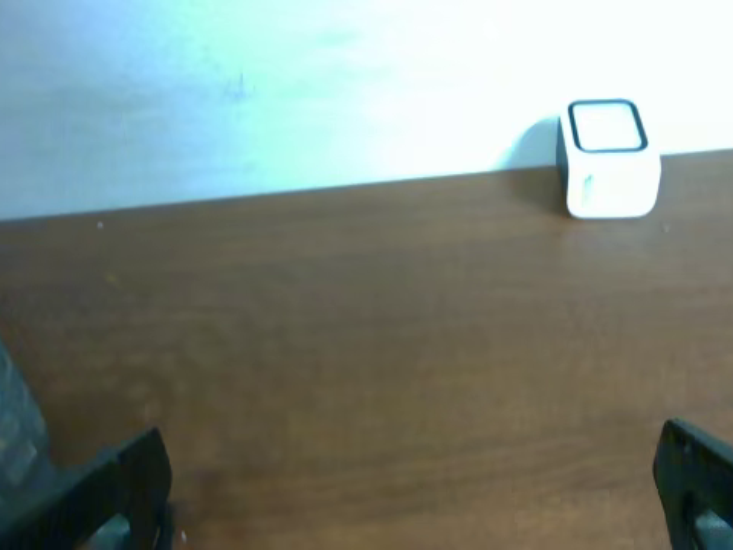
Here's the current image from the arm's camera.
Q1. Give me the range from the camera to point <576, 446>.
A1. ~299 mm

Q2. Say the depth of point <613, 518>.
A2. ~260 mm

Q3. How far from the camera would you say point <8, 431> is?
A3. ~281 mm

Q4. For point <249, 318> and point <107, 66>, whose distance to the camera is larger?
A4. point <107, 66>

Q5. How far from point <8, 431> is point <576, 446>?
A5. ~323 mm

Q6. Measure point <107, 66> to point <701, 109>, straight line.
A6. ~677 mm

